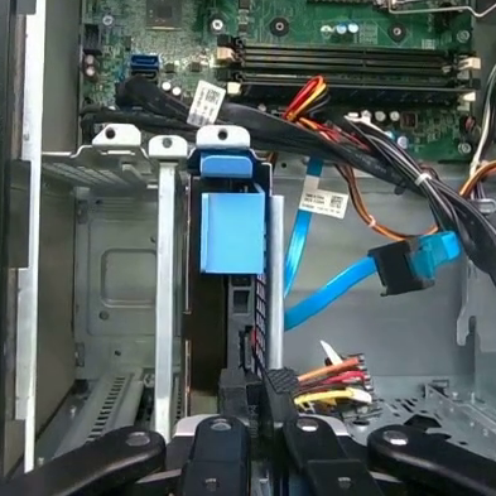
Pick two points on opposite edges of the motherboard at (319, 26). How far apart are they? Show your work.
Physical size ≈ 24.2 cm
Opposite edges: (82, 26), (471, 26)
Size in the image = 471 - 82 = 389 px
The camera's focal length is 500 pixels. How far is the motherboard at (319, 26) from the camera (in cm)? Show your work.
Distance from the camera = focal length · physical size / size in the image = 500 · 24.2 / 389 = 31.1 cm
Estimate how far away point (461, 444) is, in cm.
24.8
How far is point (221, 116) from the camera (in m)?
0.234
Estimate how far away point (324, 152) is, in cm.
24.6
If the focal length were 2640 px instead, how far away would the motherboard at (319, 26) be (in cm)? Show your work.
Distance from the camera = focal length · physical size / size in the image = 2640 · 24.2 / 389 = 164.2 cm
